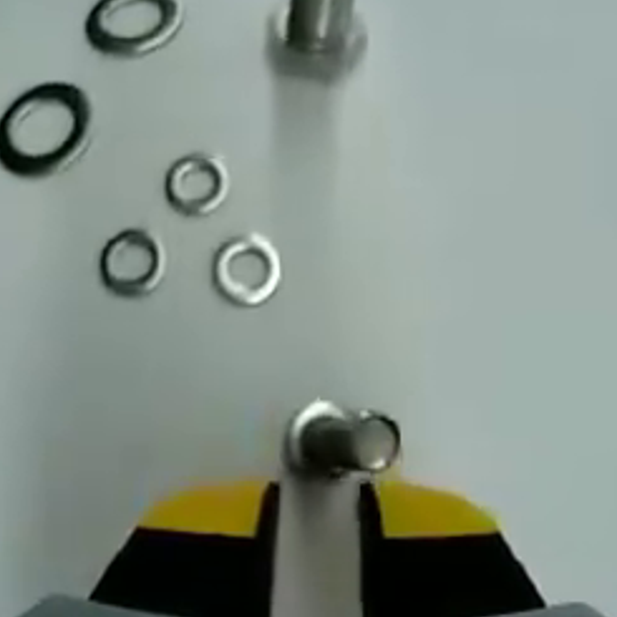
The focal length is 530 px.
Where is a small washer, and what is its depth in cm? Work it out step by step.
Position in the image: (248, 295)
Edge pixels: (248, 235), (248, 305)
Apparent size = 305 − 235 = 70 px
Real size ≈ 1.9 cm
Distance from the camera = focal length × real size / apparent size = 530 × 1.9 / 70 = 14.4 cm
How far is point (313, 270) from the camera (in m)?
0.145
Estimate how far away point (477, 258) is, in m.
0.150
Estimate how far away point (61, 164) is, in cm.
15.0
